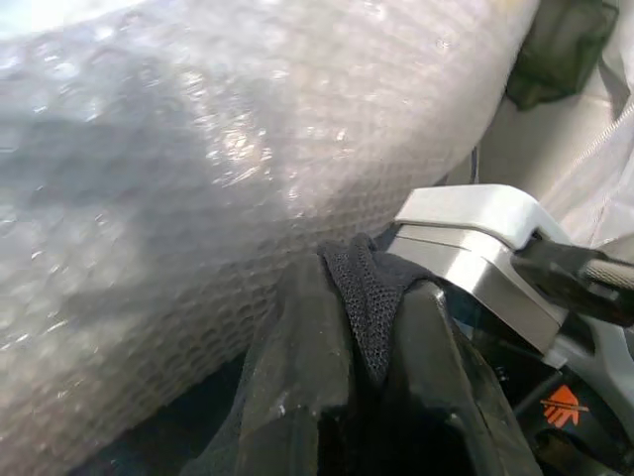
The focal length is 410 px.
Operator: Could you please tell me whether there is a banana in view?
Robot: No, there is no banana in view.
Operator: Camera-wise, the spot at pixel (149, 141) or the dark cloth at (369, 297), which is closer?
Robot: The dark cloth at (369, 297).
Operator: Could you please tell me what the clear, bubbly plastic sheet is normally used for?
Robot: It is bubble wrap, which is normally used to cushion and protect items during packing or shipping.
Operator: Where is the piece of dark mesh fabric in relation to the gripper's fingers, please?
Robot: The dark mesh fabric is held between the tips of the gripper's two fingers.
